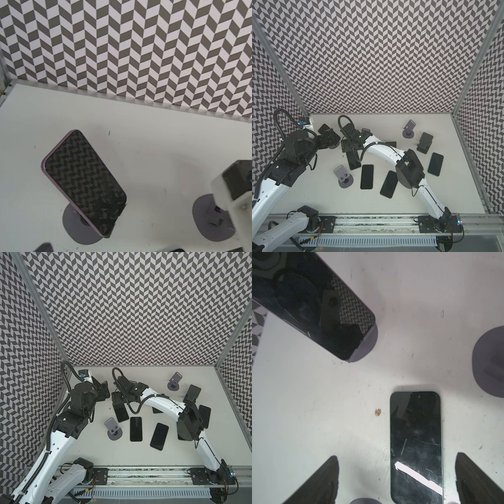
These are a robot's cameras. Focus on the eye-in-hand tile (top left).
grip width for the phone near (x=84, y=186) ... 7.3 cm.
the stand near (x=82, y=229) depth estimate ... 39.9 cm.
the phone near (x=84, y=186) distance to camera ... 33.5 cm.
